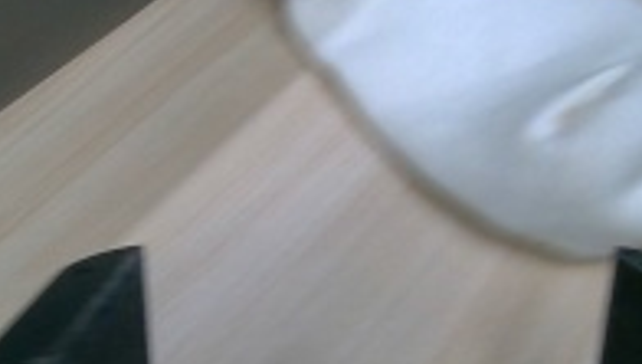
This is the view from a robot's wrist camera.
The range from the camera to the surface at (561, 227) is 5.8 inches.
The estimated depth of the surface at (489, 77) from the camera is 6.8 inches.
The range offset of the surface at (312, 70) beyond the surface at (548, 211) is 1.0 inches.
From the lens, the surface at (289, 296) is about 5.4 inches away.
A straight line from the surface at (283, 191) to the surface at (437, 191) would be 1.3 inches long.
The depth of the surface at (437, 191) is 6.0 inches.
The camera is separated from the surface at (283, 191) by 6.0 inches.
